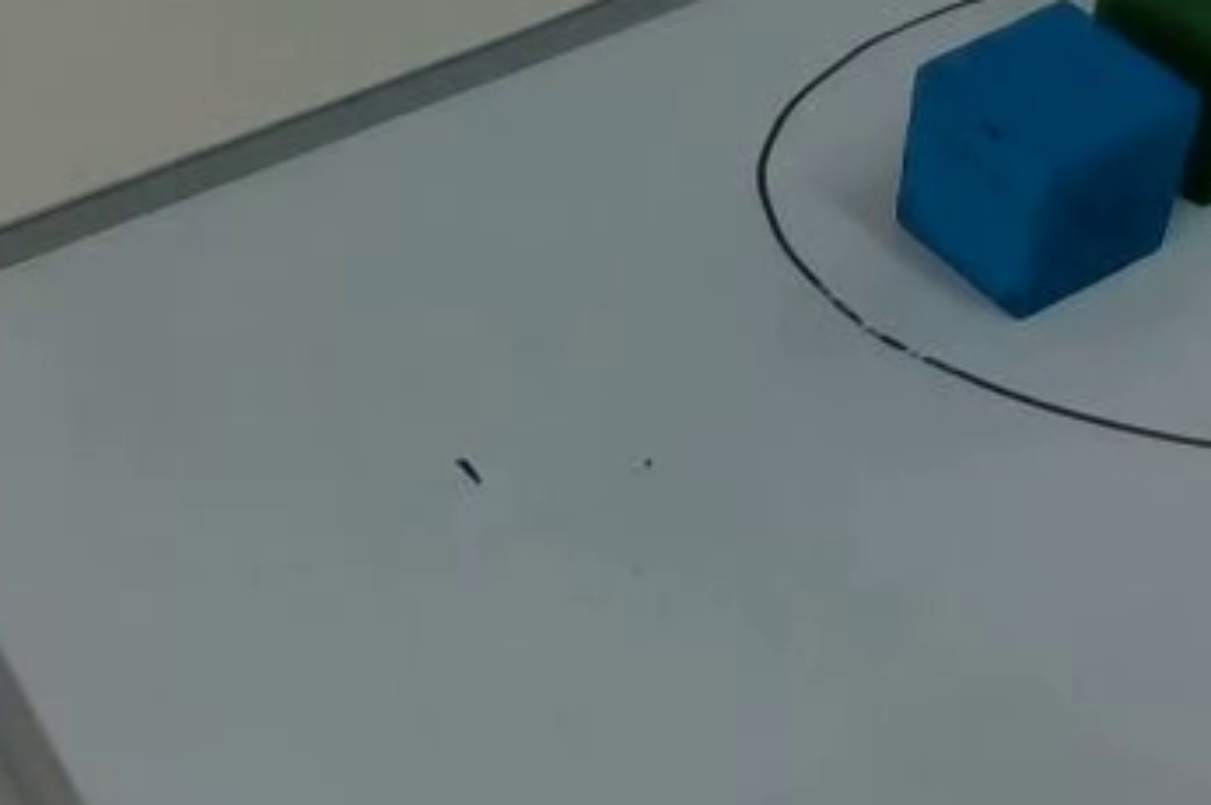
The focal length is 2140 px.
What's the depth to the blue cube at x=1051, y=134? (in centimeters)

51.8

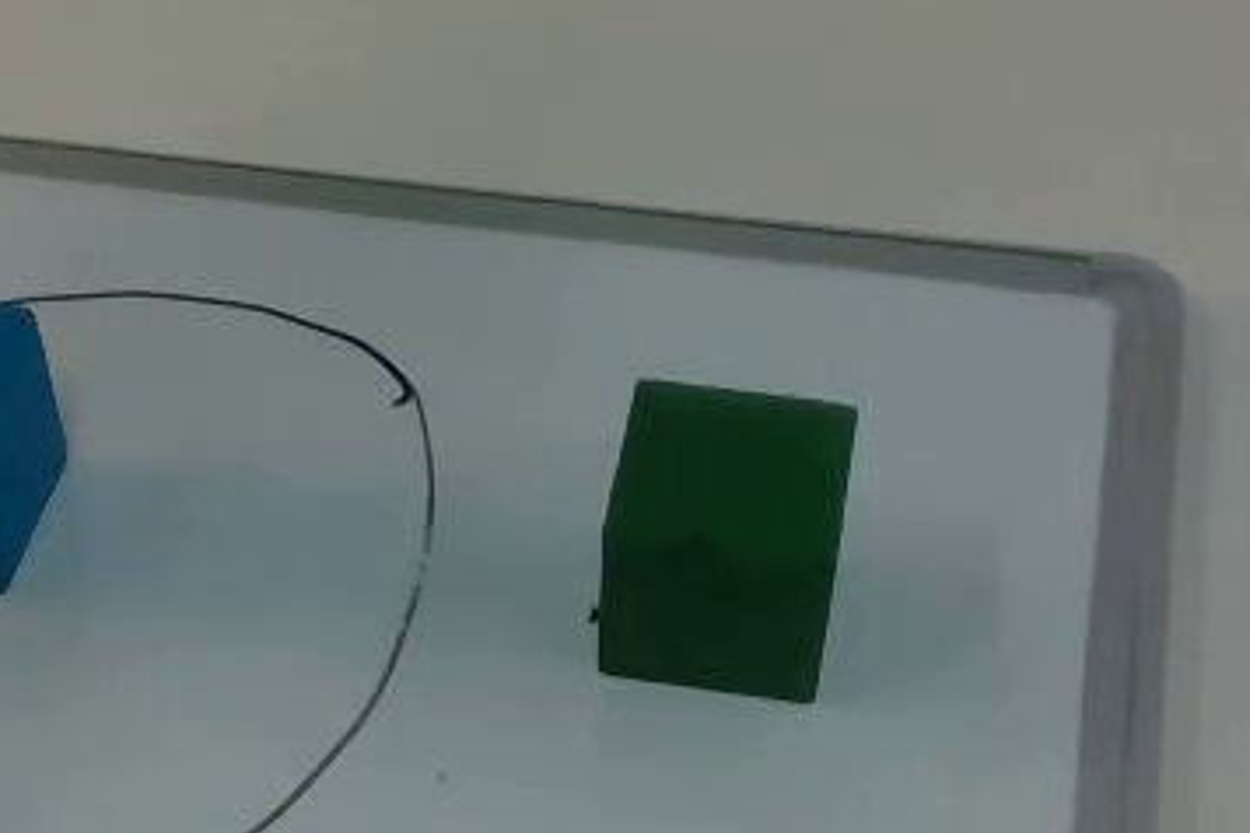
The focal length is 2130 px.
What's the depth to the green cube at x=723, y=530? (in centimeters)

44.5

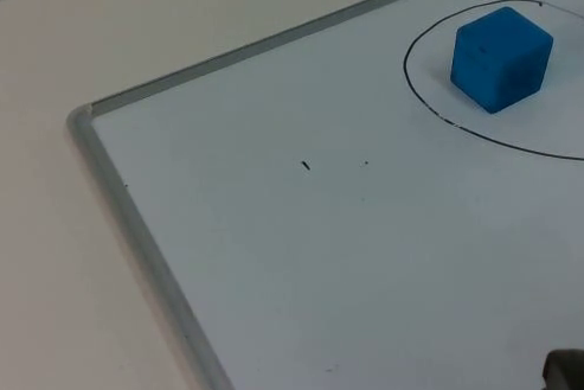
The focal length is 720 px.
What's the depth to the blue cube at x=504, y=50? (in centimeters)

51.8

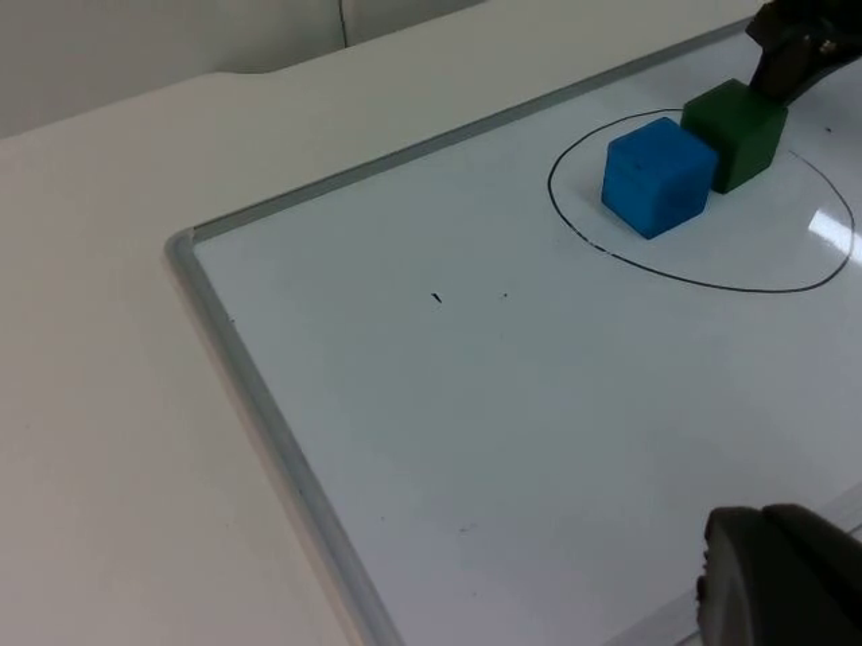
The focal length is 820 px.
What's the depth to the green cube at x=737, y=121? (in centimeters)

54.5

